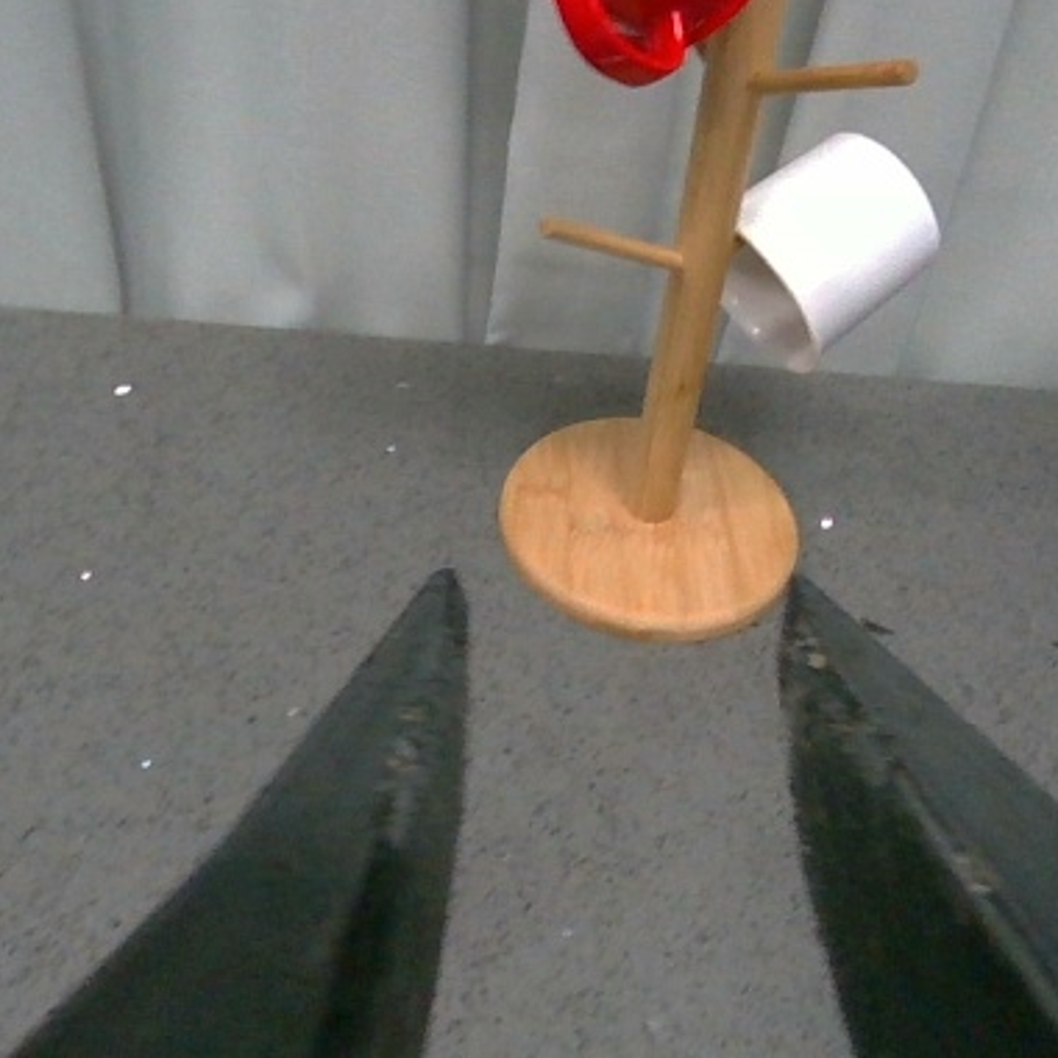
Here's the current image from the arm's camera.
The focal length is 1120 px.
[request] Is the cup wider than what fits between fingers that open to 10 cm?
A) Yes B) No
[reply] B
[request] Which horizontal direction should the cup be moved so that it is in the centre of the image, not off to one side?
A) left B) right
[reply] A
